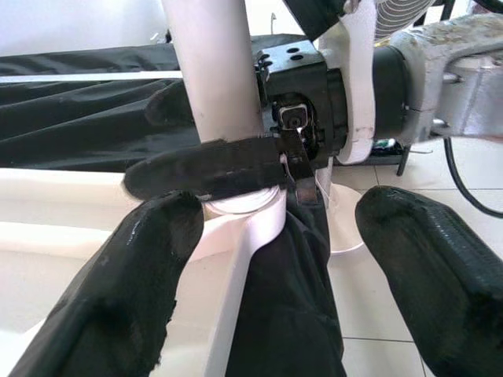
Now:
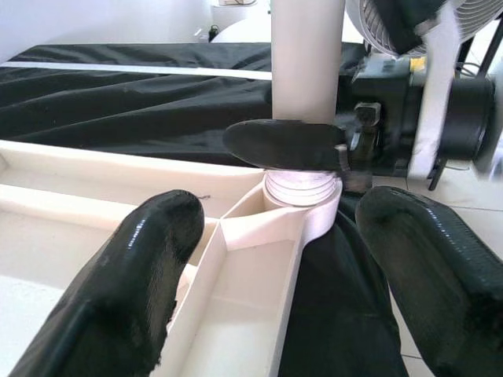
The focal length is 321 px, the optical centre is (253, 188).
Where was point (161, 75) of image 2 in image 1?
[101, 81]
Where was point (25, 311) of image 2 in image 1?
out of view
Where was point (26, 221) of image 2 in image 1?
out of view
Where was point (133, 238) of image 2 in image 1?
on the gripper
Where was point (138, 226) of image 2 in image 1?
on the gripper
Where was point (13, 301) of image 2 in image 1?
out of view
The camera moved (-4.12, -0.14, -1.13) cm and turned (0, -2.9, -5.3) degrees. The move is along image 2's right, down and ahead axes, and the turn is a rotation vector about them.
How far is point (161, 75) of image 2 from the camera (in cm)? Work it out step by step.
Match in image 1: (101, 81)
Lens distortion: small
Corrected for the turn = (101, 81) rotated by (0, 2.9, 5.3) degrees = (131, 71)
Shift in x = 131 - 161 = -30 px
Pixels from centre = 131 - 253 = -122 px
Depth = (focal length · move right - pixels from centre · move ahead) / shift = (321 · (-4.12) - (-122) · (-1.13)) / (-30) = (-1322.52 - 137.86) / (-30) = -1460.38 / (-30) = 48.7 cm
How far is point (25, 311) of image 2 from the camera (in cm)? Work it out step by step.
Match in image 1: out of view, so can't triangulate
Depth ≈ 23.9 cm
